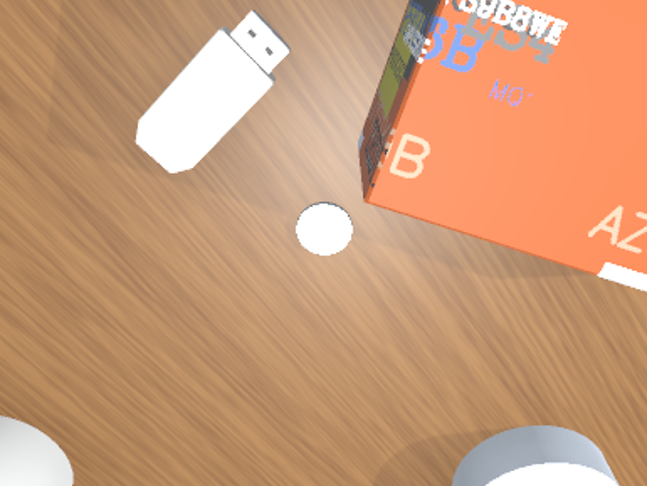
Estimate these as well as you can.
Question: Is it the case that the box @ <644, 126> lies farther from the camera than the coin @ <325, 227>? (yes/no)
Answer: no

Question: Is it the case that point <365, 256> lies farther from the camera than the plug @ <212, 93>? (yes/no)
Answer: yes

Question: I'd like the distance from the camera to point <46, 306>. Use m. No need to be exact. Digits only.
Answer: 0.21

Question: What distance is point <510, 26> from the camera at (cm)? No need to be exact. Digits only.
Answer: 12

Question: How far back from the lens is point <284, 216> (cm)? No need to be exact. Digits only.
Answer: 19

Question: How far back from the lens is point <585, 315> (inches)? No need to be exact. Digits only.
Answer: 8

